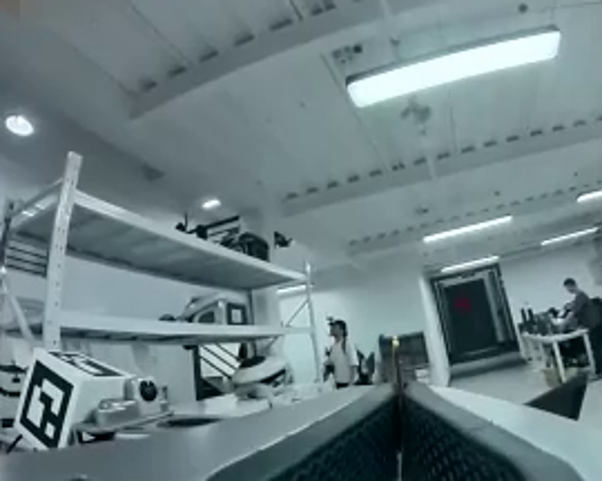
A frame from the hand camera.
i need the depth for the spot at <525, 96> Depth: 2184 mm.
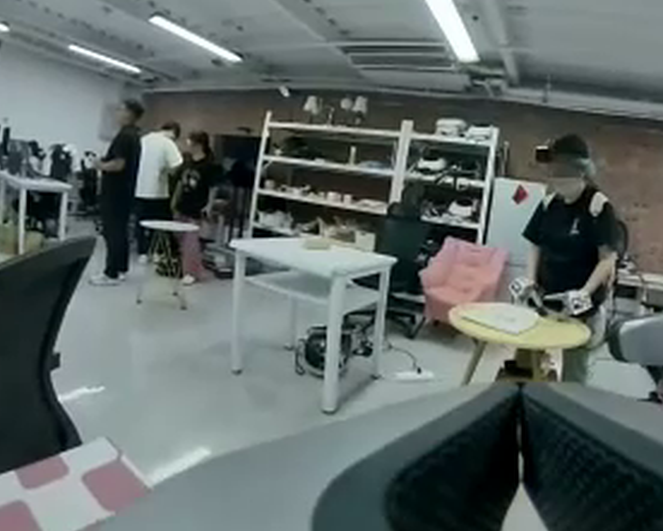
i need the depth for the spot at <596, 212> Depth: 1262 mm.
